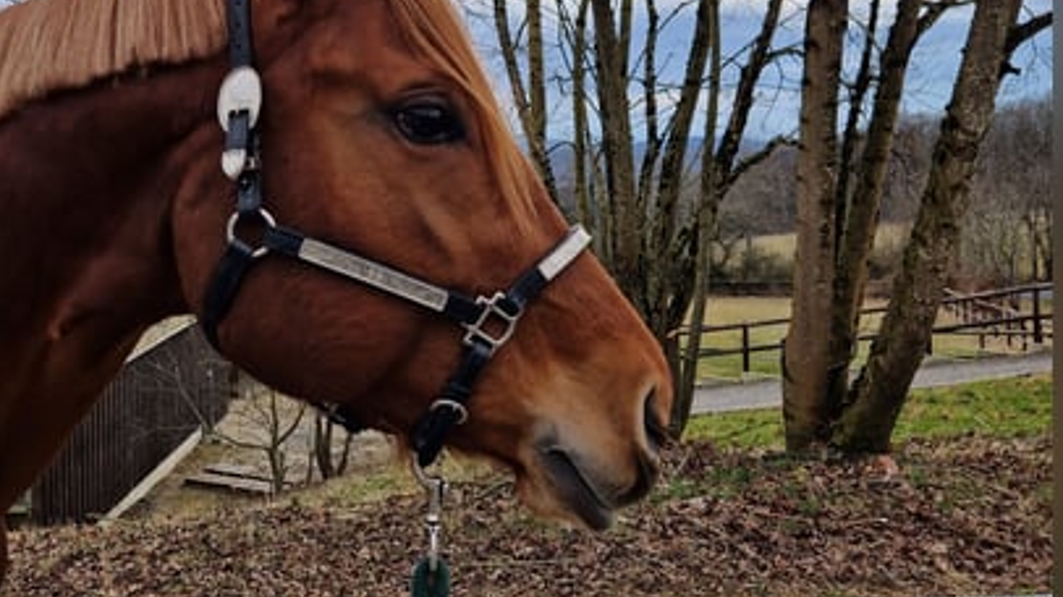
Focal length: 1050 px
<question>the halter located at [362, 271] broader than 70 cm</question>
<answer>no</answer>
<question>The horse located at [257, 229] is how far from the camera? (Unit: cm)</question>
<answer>around 93.8 cm</answer>
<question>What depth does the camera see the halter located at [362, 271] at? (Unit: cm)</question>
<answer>around 94.7 cm</answer>
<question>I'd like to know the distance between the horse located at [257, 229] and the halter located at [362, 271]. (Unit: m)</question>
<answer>around 0.100 m</answer>
